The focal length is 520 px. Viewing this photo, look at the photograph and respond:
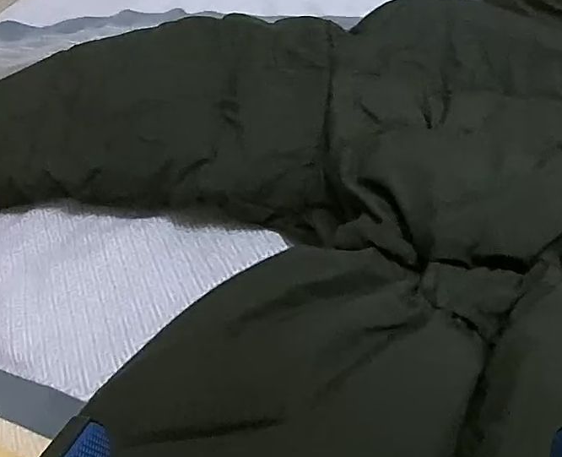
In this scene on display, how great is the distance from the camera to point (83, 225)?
30.5cm

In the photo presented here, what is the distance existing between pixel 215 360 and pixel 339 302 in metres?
0.050

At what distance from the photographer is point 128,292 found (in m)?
0.266

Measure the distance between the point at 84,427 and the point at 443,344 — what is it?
0.386ft

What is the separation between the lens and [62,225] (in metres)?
0.306

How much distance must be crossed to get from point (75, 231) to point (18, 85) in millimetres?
154

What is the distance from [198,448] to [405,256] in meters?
0.111

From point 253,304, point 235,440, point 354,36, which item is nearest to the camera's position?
point 235,440

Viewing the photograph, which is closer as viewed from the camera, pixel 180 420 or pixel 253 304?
pixel 180 420

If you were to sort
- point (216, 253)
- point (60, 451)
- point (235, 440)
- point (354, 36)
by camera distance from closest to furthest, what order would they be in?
point (60, 451) → point (235, 440) → point (216, 253) → point (354, 36)

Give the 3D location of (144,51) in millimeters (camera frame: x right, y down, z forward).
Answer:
(-103, -132, 366)

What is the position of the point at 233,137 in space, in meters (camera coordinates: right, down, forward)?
(-0.027, -0.051, 0.291)

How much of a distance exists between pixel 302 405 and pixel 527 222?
12.4 centimetres

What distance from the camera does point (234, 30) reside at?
0.376 metres

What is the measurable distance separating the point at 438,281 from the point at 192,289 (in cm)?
12.7

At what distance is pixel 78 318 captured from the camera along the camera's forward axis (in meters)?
0.254

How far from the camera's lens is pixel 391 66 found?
0.338 m

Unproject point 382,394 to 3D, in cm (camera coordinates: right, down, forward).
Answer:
(3.1, 5.1, 15.5)

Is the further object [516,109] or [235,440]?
[516,109]

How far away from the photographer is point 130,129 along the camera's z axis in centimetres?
30.8

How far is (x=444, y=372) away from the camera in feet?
0.517

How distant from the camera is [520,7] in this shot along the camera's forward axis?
1.396 ft

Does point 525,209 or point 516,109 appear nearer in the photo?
point 525,209
